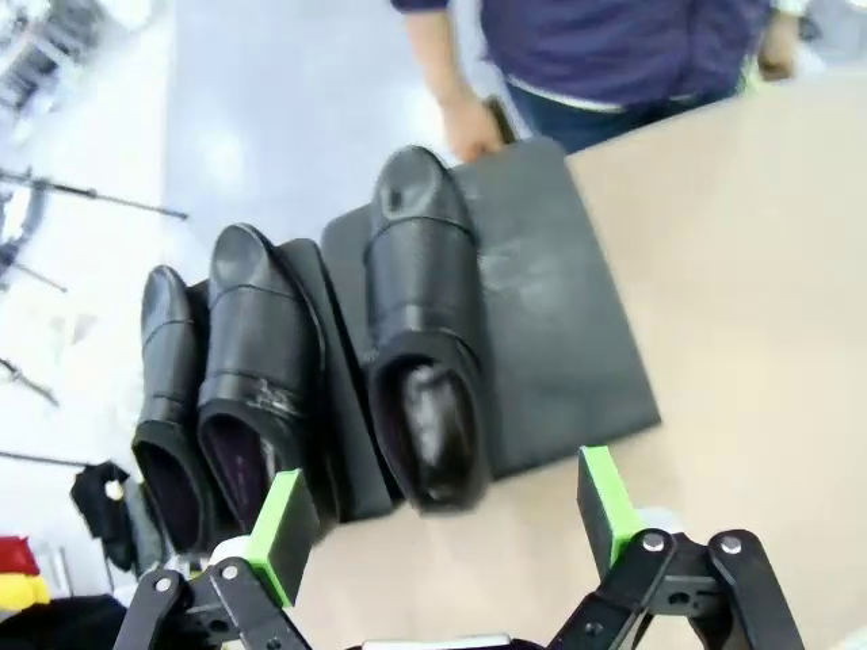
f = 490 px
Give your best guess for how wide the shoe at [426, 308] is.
7.5 cm
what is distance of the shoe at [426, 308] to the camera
30.1 cm
